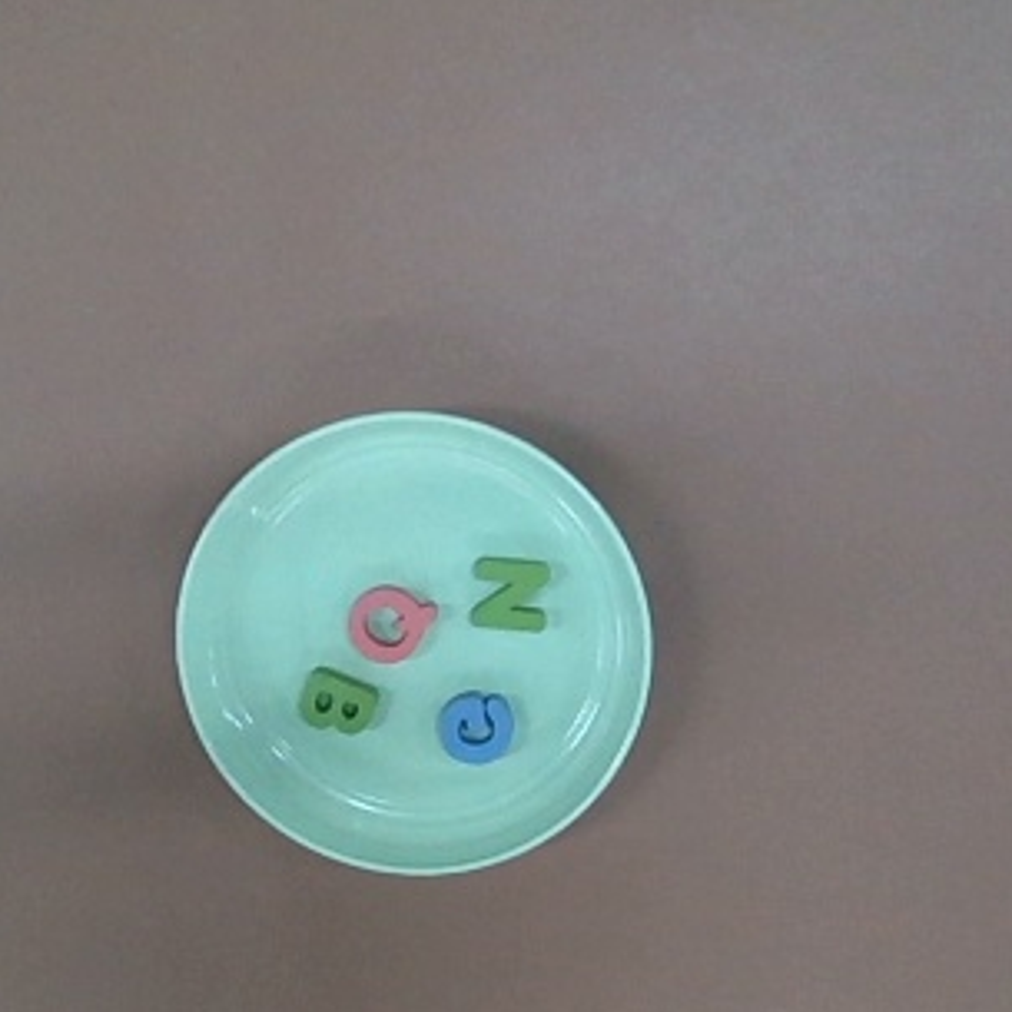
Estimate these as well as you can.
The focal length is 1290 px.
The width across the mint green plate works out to 19.6 cm.
